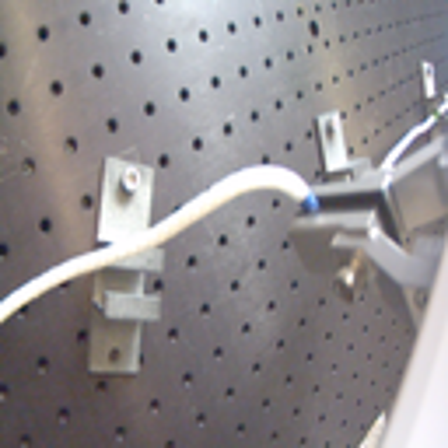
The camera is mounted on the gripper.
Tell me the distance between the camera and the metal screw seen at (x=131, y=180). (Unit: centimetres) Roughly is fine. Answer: 19 centimeters
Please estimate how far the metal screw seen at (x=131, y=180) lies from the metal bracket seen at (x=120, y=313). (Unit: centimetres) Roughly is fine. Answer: 6 centimeters
